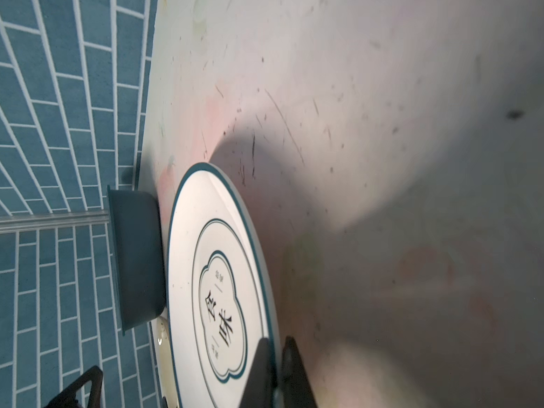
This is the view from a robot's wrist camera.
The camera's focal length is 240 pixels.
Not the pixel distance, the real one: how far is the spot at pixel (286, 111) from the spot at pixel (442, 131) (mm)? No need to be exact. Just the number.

71

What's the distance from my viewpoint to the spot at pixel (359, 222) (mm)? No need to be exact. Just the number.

90

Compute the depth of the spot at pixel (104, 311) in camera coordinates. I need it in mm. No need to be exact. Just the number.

698

